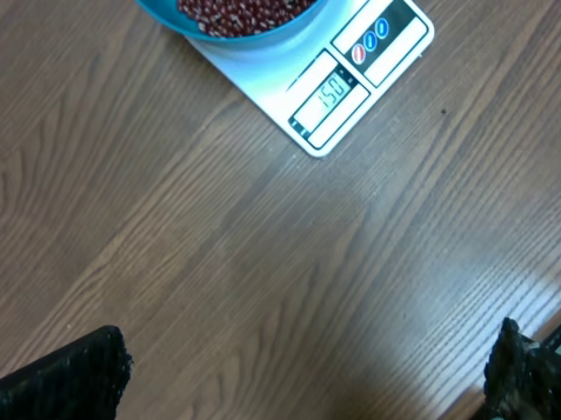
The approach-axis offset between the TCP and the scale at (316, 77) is 27.5 centimeters.
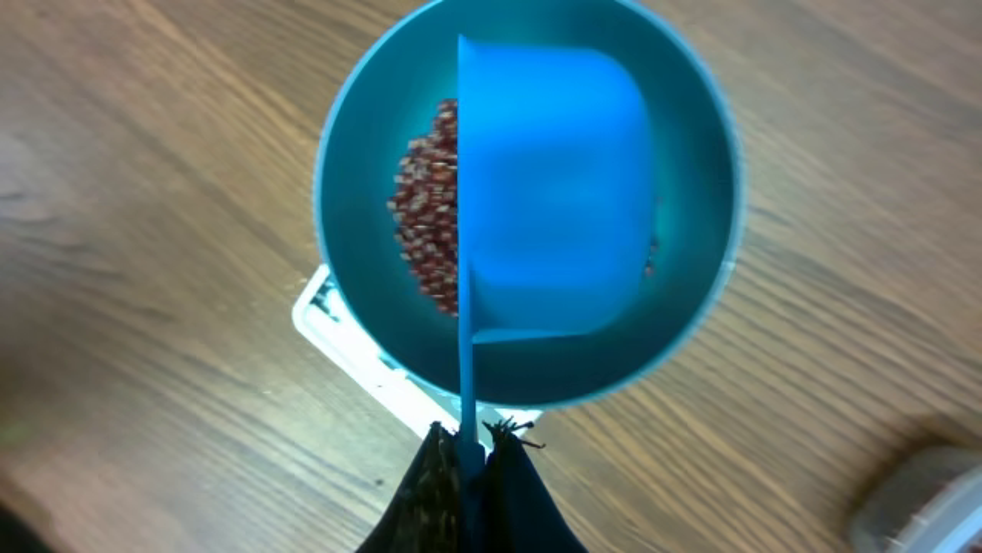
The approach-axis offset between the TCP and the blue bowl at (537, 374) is 11.2 centimeters.
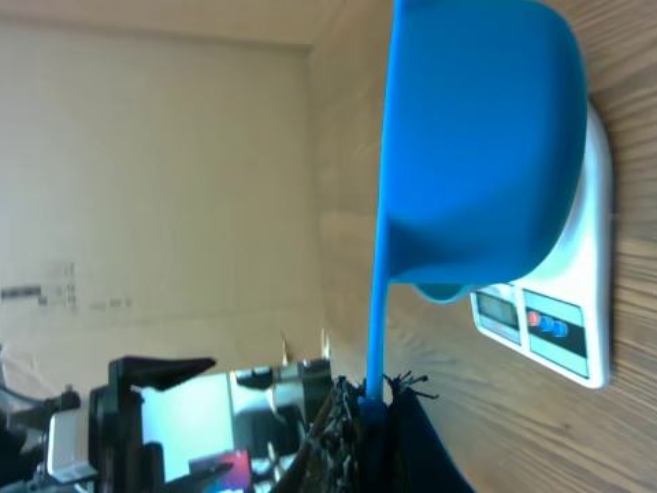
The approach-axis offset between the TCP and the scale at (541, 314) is 22.1 centimeters.
